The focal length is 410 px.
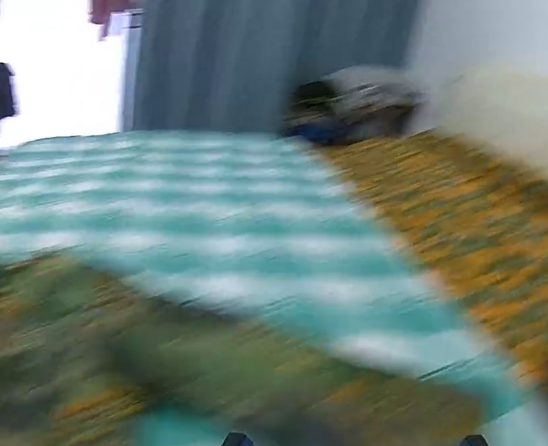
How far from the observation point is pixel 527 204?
837mm

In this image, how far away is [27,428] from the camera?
0.961ft

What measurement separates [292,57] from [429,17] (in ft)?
2.895

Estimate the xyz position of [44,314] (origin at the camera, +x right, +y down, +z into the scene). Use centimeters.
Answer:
(-30.3, 9.6, 46.8)

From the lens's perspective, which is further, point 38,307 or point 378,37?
point 378,37

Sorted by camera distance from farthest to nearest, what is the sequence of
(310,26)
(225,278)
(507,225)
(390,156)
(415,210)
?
(310,26), (390,156), (415,210), (507,225), (225,278)

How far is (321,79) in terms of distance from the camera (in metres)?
2.527

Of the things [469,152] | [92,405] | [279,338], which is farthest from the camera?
[469,152]

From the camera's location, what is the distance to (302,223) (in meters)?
0.914

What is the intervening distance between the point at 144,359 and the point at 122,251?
360 mm

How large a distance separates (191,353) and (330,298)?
0.271m

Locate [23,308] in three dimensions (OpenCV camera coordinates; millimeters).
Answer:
(-347, 89, 480)

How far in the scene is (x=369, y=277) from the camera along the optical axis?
0.693 m

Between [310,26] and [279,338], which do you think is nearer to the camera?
[279,338]

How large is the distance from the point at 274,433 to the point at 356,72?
2.435 metres

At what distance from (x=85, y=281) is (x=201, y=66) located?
6.895 ft

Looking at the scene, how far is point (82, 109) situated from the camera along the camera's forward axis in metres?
2.769

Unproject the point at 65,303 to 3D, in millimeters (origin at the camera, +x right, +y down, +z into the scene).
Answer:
(-281, 88, 490)

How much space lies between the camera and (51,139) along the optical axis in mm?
1631

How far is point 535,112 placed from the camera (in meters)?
1.059

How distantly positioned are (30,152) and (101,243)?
100.7cm

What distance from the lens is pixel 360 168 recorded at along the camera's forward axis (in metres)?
1.359

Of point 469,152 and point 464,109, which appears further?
point 464,109
